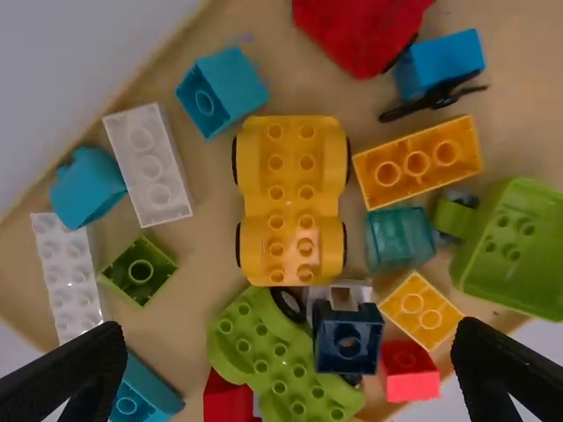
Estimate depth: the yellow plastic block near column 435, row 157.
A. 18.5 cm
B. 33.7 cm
A.
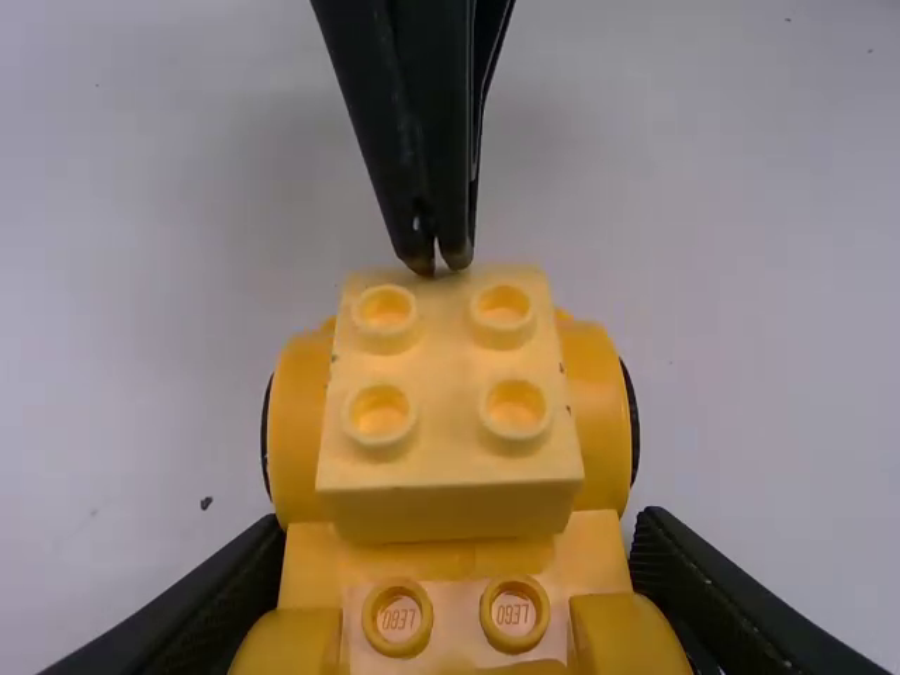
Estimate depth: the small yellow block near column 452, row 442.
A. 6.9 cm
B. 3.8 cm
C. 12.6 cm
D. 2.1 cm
A.
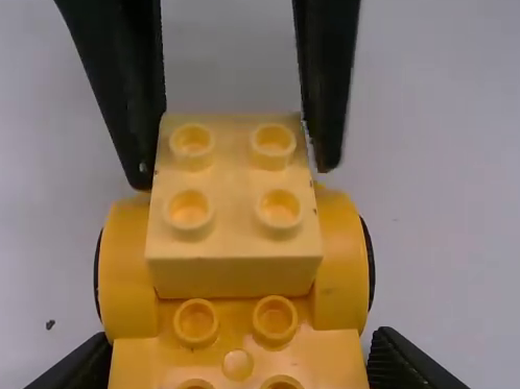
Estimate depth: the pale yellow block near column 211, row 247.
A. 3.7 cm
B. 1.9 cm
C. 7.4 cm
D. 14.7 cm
C.
